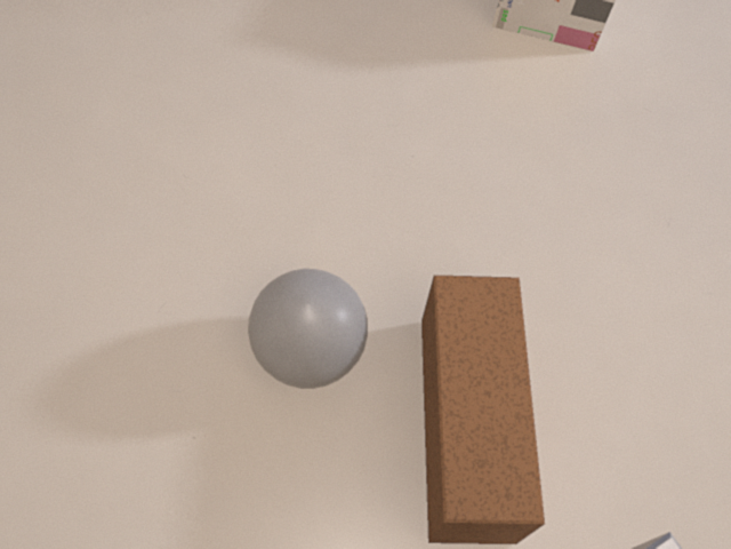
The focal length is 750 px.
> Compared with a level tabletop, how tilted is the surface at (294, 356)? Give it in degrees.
51
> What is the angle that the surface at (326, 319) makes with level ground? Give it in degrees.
23
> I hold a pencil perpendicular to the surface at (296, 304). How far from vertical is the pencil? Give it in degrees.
9
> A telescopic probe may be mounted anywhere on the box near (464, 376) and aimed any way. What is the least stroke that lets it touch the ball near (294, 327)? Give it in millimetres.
22
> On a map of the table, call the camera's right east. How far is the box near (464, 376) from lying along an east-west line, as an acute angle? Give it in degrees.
90
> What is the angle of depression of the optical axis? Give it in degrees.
61
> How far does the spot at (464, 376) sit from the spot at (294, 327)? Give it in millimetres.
58
